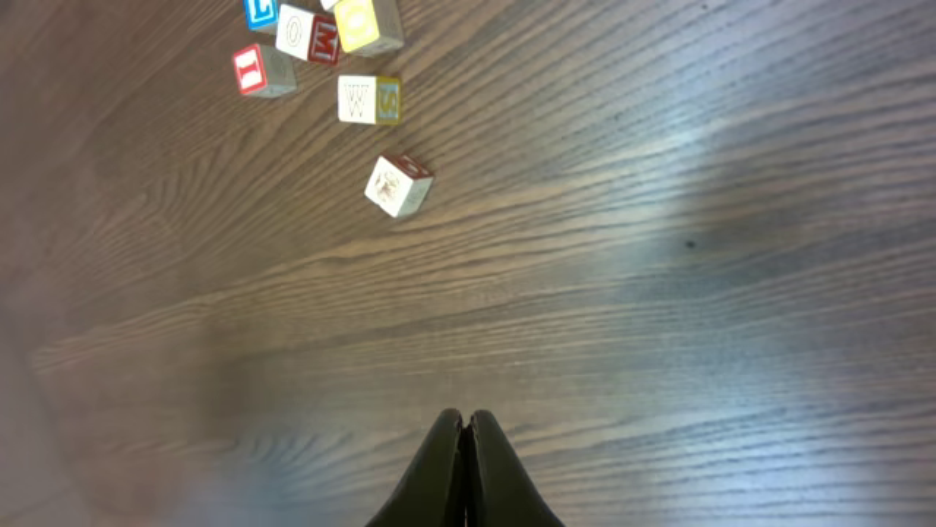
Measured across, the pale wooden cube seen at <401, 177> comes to 4 centimetres.
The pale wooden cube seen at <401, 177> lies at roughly 31 centimetres from the camera.
